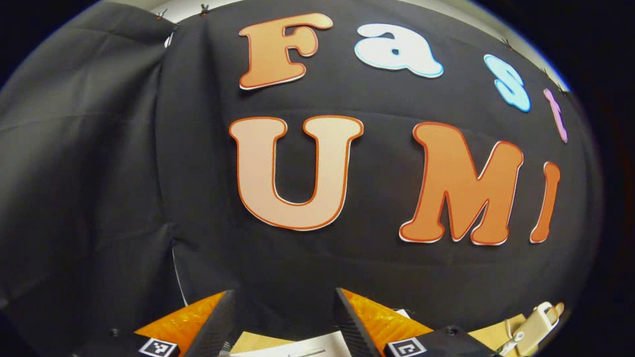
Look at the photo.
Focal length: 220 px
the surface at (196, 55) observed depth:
20.3 inches
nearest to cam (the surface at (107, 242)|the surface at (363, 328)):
the surface at (363, 328)
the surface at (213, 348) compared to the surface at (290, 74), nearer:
the surface at (213, 348)
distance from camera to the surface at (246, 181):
20.7 inches
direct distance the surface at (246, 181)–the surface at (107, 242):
17.6 inches
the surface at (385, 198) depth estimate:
18.5 inches
